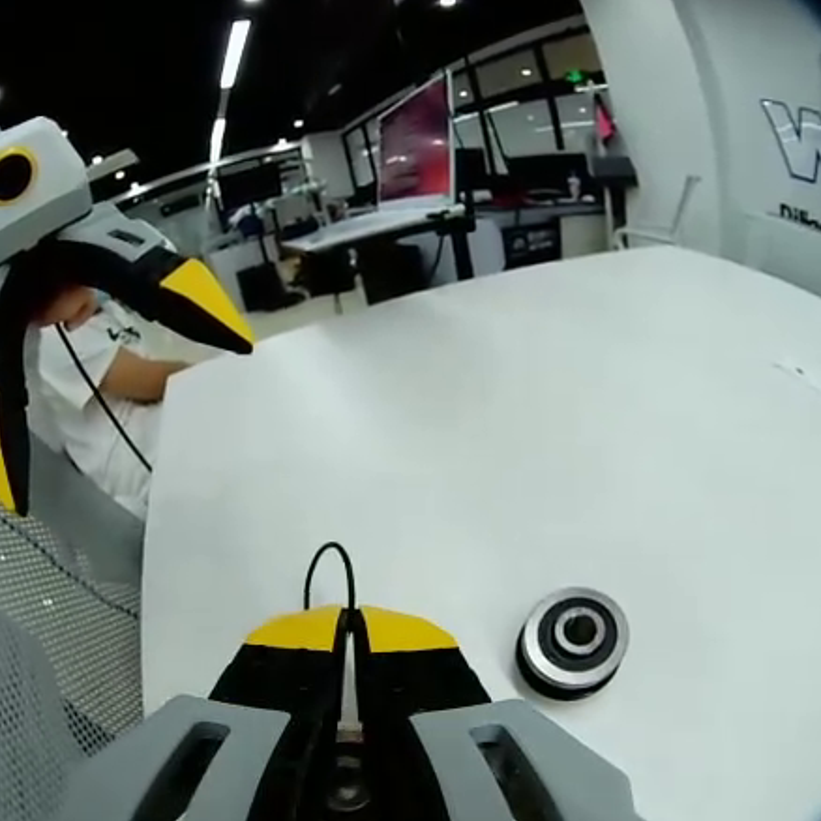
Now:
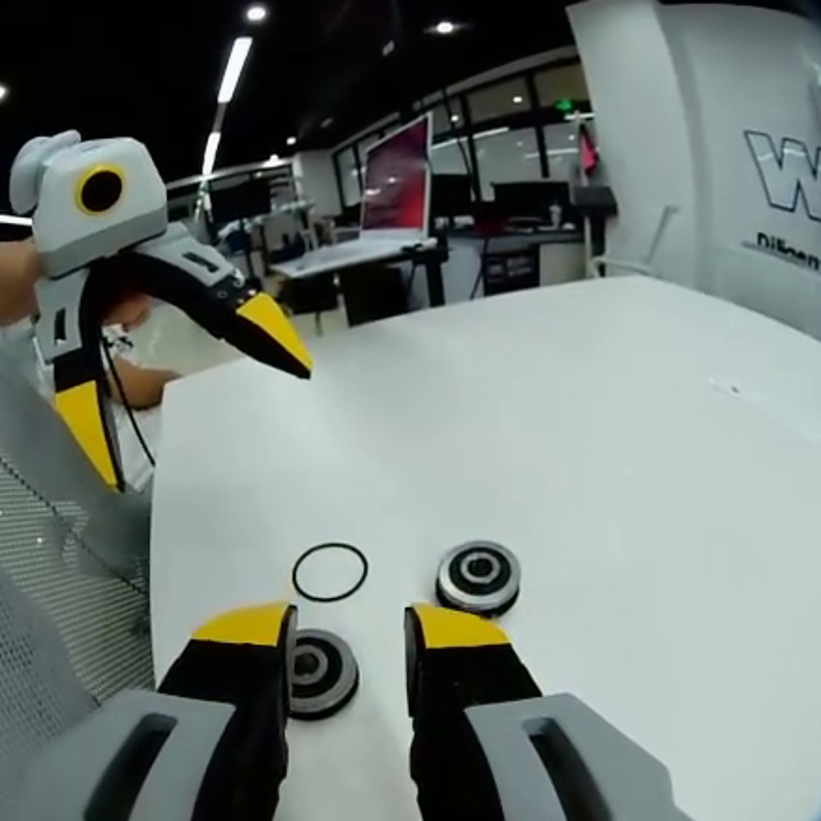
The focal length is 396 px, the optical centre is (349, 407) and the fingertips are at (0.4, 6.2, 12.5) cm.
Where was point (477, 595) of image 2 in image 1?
[574, 671]
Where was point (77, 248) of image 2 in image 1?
out of view
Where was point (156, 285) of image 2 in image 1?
[85, 272]
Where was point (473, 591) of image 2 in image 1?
[570, 665]
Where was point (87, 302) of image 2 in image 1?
[4, 302]
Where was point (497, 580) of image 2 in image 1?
[601, 648]
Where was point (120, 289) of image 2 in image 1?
[55, 283]
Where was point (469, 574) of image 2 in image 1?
[566, 641]
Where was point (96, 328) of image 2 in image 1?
[19, 329]
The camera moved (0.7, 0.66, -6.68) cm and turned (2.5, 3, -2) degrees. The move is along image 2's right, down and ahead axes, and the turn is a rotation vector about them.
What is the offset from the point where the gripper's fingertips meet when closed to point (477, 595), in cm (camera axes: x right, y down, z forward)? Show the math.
Match in image 1: (574, 671)
Lens distortion: too large to triangulate
Estimated depth ≈ 16.2 cm
Right of the camera ≈ 5.9 cm
Down from the camera ≈ 8.7 cm
From the fingertips = (right, down, depth) - fingertips = (5.9, 8.7, 16.2) - (0.4, 6.2, 12.5) = (5.5, 2.5, 3.7) cm
Between the fingers? no
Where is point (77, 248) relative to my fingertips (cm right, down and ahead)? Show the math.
Match in image 1: out of view, so can't triangulate
Estimated depth ≈ 15.7 cm
Right of the camera ≈ -14.1 cm
Down from the camera ≈ -8.3 cm
From the fingertips = (right, down, depth) - fingertips = (-14.1, -8.3, 15.7) - (0.4, 6.2, 12.5) = (-14.5, -14.5, 3.2) cm
Between the fingers? no
